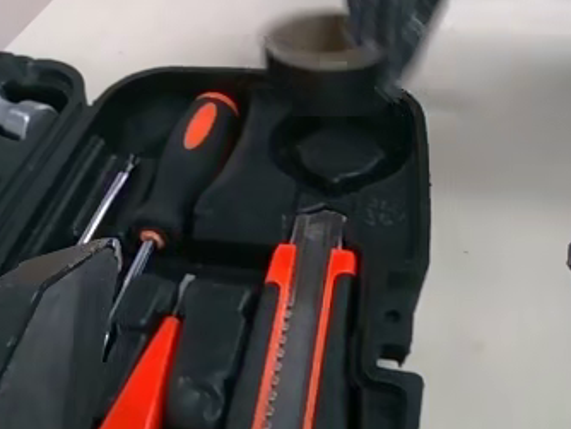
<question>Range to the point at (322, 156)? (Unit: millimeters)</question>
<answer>Approximately 258 mm.</answer>
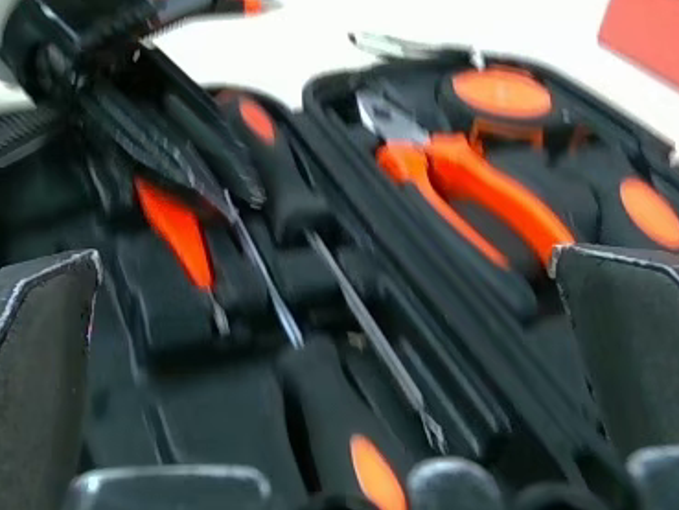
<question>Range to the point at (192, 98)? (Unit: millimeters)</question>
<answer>Approximately 270 mm.</answer>
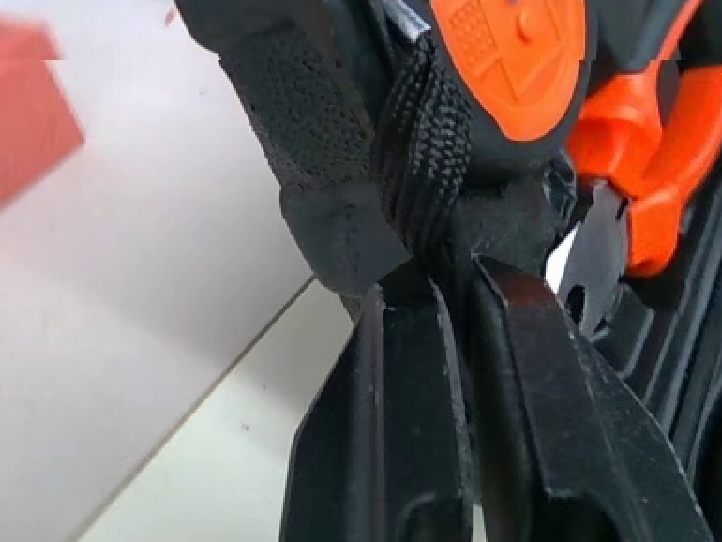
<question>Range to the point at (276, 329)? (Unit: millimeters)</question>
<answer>Approximately 235 mm.</answer>
